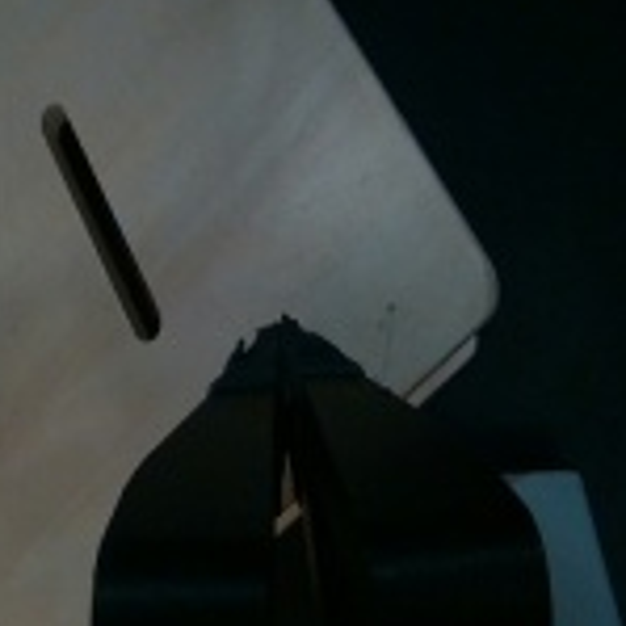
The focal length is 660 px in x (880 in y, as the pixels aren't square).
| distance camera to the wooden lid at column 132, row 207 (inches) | 7 |
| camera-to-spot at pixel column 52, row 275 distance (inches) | 7 |
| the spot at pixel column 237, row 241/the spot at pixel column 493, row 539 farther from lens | spot at pixel column 237, row 241 |
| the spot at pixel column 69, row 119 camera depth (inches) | 7 |
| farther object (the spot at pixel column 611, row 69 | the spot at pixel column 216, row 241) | spot at pixel column 611, row 69 |
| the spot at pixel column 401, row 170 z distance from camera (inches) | 6 |
